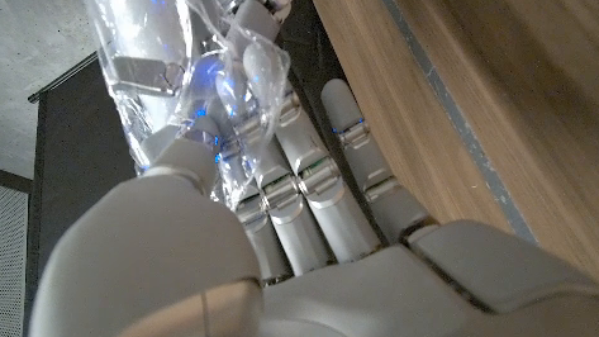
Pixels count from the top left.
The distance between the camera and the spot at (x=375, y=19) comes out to 35.5 cm.
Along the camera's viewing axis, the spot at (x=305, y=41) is 67.4 cm out.
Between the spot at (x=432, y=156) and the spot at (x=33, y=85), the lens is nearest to the spot at (x=432, y=156).
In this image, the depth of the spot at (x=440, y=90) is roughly 26.1 cm.
